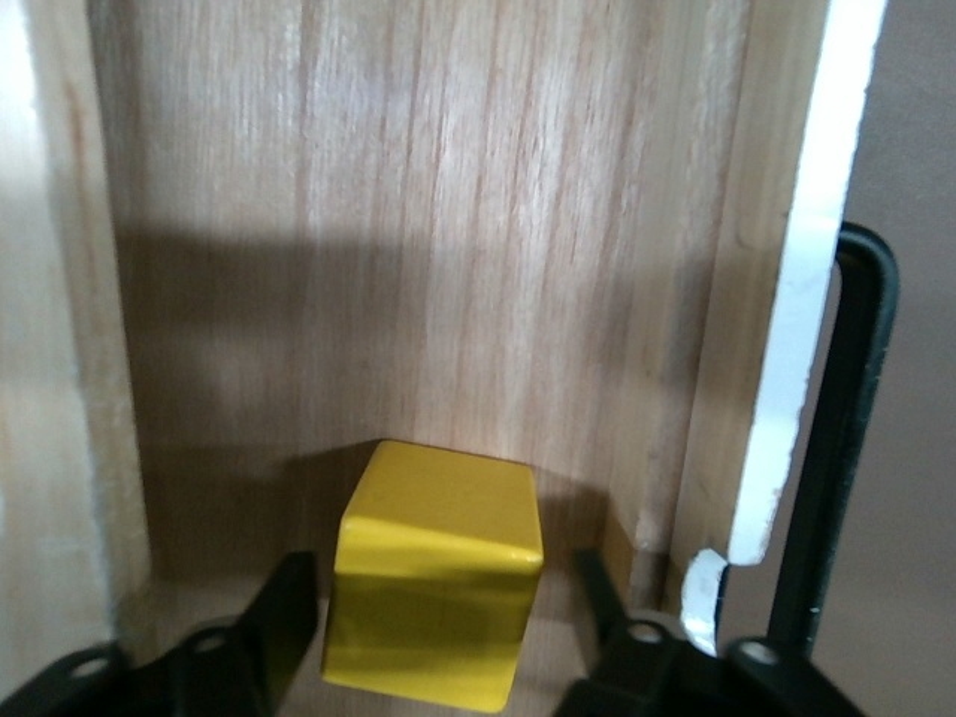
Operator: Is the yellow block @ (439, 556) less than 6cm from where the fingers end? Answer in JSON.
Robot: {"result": true}
